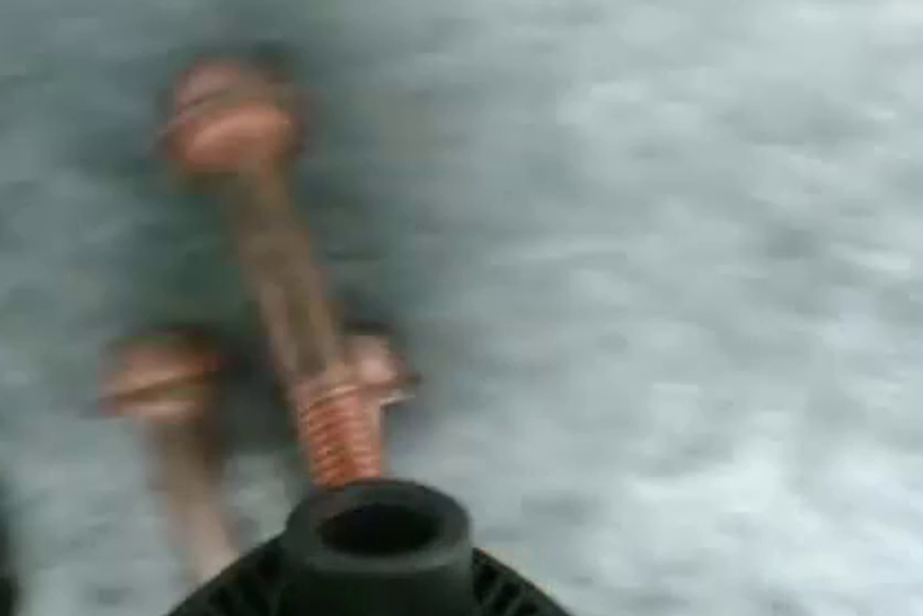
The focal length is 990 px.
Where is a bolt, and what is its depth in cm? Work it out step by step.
Location: (162, 387)
Opposite edges: (160, 333), (177, 542)
Apparent size = sqrt((177 - 160)^2 + (542 - 333)^2) = 210 px
True size: about 3.1 cm
Depth = focal length * true size / apparent size = 990 * 3.1 / 210 = 14.6 cm
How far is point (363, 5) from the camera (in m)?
0.143
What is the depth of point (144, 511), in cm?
14.7
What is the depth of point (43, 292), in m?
0.145
